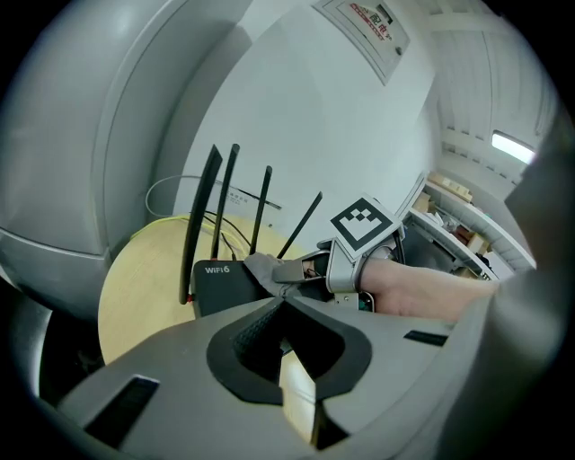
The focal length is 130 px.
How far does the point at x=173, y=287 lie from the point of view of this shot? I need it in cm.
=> ~17.2 centimetres
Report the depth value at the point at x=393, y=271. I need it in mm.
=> ~112 millimetres
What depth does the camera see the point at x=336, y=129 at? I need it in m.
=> ~0.474 metres
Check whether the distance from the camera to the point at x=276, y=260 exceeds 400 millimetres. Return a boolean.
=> false
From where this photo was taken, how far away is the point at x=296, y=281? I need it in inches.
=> ~7.1 inches
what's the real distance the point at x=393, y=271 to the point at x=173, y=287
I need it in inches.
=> ~11.8 inches
